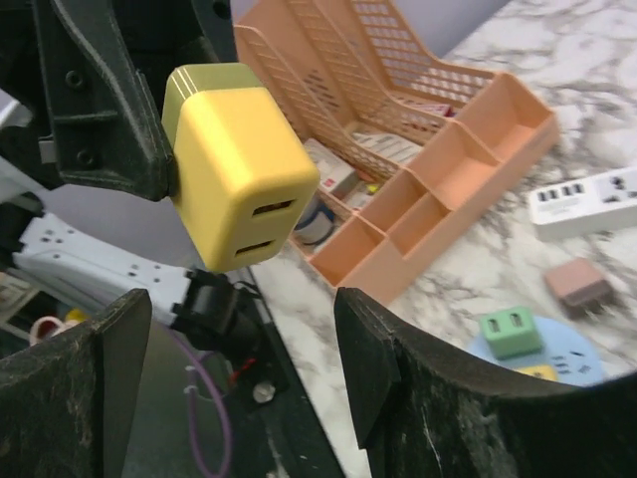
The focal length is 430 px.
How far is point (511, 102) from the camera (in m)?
0.533
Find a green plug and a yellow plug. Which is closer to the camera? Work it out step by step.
Green plug: pixel (508, 326), depth ≈ 35.7 cm
Yellow plug: pixel (247, 169), depth ≈ 9.7 cm
Compare the depths: 9.7 < 35.7
Closer to the camera: yellow plug
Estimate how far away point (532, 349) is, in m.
0.366
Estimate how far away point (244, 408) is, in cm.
56.0
